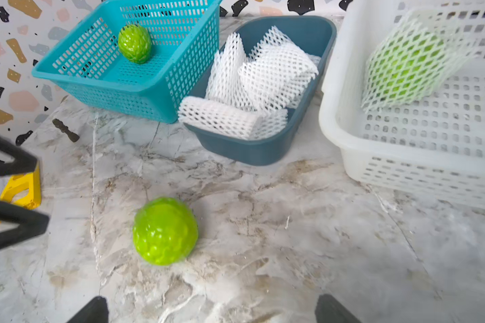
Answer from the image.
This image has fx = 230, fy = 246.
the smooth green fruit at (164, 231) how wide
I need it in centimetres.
7.1 centimetres

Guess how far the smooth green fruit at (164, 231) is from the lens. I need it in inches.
9.4 inches

